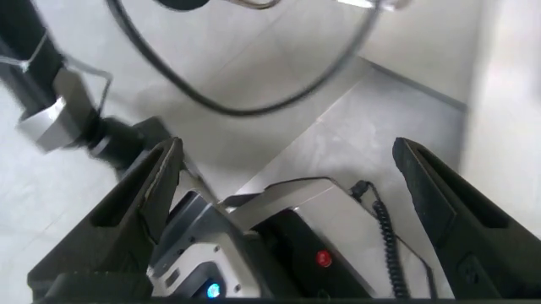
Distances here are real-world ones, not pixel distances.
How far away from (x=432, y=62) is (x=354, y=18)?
0.245 metres

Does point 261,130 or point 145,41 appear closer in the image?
point 145,41

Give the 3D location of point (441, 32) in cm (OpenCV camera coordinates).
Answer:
(34.9, -24.1, 55.8)

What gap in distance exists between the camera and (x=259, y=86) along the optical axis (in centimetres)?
80.0

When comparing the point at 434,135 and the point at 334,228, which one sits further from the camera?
the point at 434,135

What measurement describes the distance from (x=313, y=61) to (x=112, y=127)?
59.4cm

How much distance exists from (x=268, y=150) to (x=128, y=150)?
1.792ft

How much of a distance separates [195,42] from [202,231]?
1.497 ft

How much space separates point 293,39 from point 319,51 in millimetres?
105

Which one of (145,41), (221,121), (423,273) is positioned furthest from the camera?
(221,121)

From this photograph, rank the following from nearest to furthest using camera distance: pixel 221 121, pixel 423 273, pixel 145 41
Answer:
1. pixel 423 273
2. pixel 145 41
3. pixel 221 121

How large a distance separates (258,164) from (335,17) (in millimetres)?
524

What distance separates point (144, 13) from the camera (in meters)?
0.571

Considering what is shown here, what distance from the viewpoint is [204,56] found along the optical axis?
2.223 feet

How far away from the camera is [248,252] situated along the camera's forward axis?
0.357 metres

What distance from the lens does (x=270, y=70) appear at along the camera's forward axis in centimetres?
78.7

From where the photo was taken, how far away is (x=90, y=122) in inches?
16.52

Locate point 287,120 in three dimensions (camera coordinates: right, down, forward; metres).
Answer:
(0.060, -0.102, 0.926)

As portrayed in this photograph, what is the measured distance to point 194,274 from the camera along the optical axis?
1.185 feet

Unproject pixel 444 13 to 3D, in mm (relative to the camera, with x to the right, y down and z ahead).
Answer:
(329, -259, 520)

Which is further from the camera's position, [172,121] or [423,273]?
[172,121]

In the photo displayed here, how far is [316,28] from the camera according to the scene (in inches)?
30.56

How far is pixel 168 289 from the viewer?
368 mm
